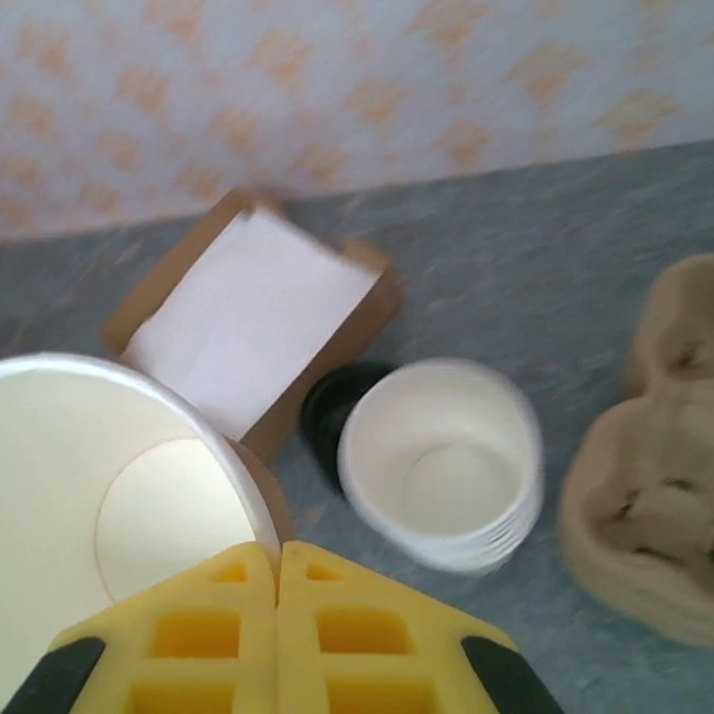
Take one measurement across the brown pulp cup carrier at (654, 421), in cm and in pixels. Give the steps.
Real size ≈ 19.9 cm
Edges: (654, 283), (654, 628)
Size in the image = 628 - 283 = 345 px
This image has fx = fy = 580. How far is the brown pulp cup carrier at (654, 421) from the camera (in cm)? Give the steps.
Depth = focal length · real size / size in the image = 580 · 19.9 / 345 = 33.5 cm
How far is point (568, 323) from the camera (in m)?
0.465
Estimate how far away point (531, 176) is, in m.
0.548
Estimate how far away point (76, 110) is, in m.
0.598
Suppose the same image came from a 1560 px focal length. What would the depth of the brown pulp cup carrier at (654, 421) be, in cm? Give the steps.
Depth = focal length · real size / size in the image = 1560 · 19.9 / 345 = 90.0 cm
